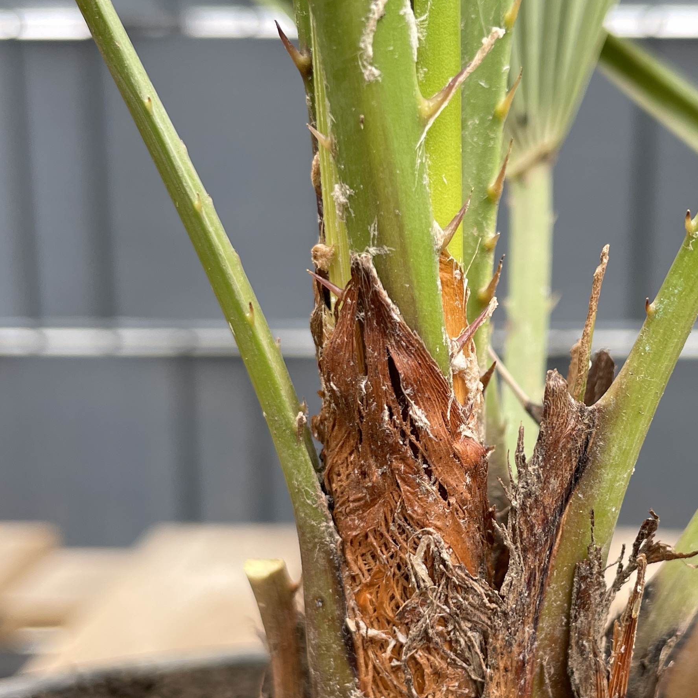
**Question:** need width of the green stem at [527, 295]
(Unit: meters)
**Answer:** Roughly 0.01 m.

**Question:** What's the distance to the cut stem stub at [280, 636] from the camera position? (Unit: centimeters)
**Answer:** The depth is 27 cm.

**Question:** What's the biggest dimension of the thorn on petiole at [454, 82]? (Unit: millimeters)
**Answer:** Looks like 21 mm.

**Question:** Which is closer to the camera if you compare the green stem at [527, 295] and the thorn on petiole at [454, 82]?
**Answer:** The thorn on petiole is closer to the camera.

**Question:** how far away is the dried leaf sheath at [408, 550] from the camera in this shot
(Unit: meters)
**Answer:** It's roughly 0.23 m from the lens.

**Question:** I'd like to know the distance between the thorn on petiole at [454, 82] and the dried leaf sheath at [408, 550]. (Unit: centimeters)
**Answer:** They're about 7 cm apart.

